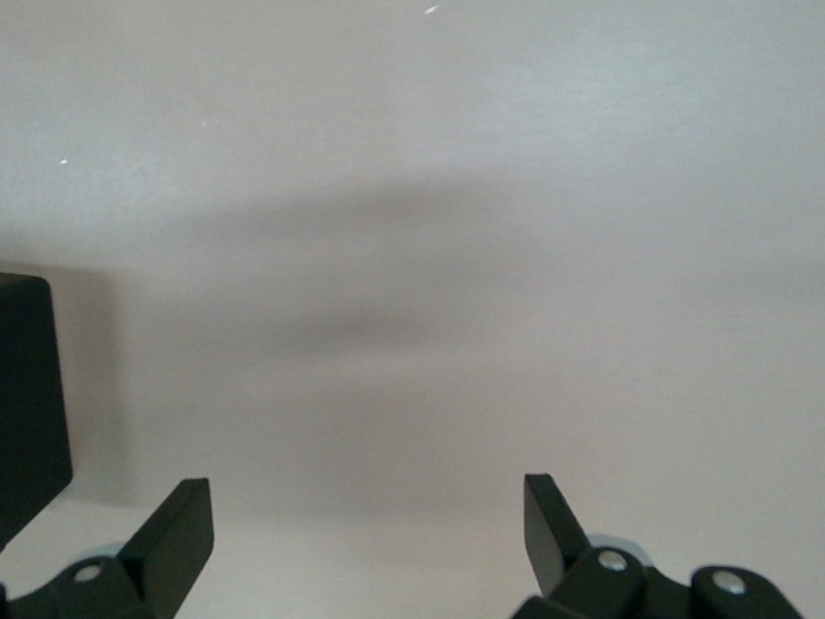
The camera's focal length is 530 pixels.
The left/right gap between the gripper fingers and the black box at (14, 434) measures 32.6 cm to the left.
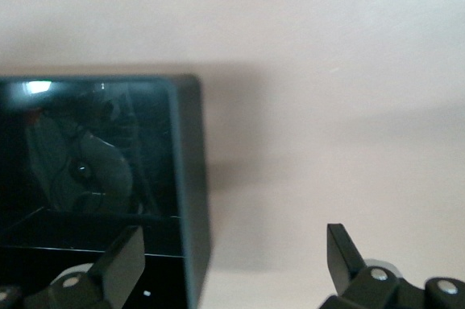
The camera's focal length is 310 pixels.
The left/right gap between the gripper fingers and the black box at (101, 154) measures 15.6 cm to the left.
